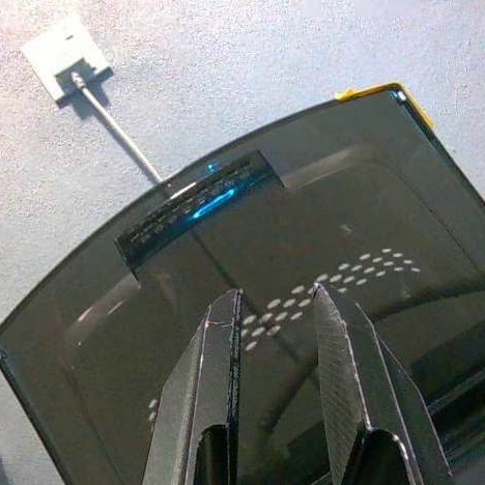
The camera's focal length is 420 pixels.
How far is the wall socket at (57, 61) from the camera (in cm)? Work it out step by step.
True span ≈ 9.4 cm
Endpoints: (37, 75), (92, 40)
Apparent span = √((92 - 37)² + (75 - 40)²) = 65 px
Depth = focal length × true span / apparent span = 420 × 9.4 / 65 = 60.7 cm
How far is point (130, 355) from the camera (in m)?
0.35
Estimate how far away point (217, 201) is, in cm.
37.8
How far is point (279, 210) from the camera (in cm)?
37.5
